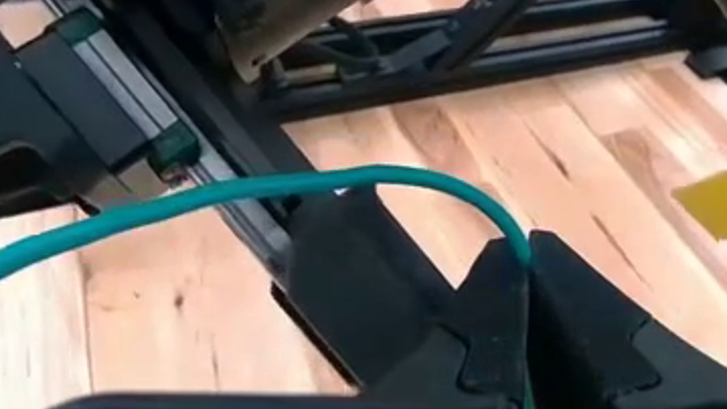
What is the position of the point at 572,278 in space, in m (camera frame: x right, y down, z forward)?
(0.027, 0.010, 0.083)

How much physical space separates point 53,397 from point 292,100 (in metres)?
0.20

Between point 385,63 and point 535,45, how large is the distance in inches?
4.48

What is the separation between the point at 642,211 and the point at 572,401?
1.052 ft

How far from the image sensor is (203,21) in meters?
0.11

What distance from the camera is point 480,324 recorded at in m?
0.07

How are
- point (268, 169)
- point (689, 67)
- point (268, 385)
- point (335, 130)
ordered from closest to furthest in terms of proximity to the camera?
point (268, 169), point (268, 385), point (335, 130), point (689, 67)

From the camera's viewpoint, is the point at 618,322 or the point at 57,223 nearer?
the point at 618,322

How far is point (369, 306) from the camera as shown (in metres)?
0.12

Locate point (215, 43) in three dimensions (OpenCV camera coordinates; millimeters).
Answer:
(-23, -26, 109)

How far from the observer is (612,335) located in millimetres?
68

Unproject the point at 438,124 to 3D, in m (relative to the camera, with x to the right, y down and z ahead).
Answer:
(0.048, -0.050, 0.408)

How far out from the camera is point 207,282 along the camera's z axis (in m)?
0.33

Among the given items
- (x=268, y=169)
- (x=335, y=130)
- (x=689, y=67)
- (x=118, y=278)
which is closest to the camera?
(x=268, y=169)

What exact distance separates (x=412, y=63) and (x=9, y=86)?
33.3 centimetres

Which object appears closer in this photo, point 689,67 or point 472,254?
point 472,254

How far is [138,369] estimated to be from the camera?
301 mm

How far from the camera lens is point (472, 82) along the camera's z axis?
1.417ft

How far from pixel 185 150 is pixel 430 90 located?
326 millimetres

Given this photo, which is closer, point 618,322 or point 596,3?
point 618,322

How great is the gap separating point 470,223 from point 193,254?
0.465ft

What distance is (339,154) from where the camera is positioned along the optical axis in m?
0.39

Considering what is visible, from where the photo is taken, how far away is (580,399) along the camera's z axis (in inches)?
2.70
